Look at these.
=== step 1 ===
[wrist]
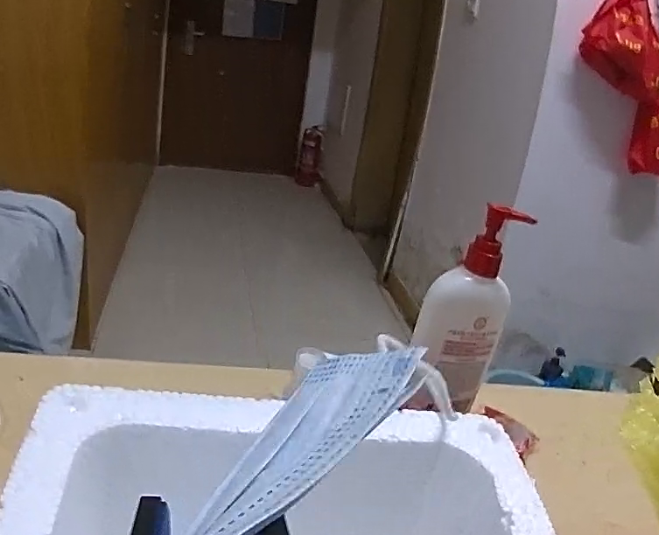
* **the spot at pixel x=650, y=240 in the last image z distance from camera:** 6 feet
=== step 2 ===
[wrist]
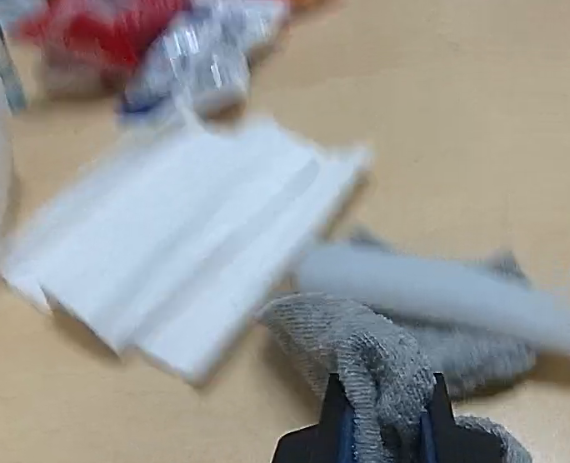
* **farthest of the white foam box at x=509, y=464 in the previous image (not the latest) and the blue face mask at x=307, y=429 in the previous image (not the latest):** the white foam box
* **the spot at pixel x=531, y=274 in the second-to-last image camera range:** 6 feet
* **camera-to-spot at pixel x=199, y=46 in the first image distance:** 12 feet
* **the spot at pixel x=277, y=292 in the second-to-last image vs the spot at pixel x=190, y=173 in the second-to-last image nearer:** the spot at pixel x=277, y=292 in the second-to-last image
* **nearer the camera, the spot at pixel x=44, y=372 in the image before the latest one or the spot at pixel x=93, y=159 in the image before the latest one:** the spot at pixel x=44, y=372 in the image before the latest one
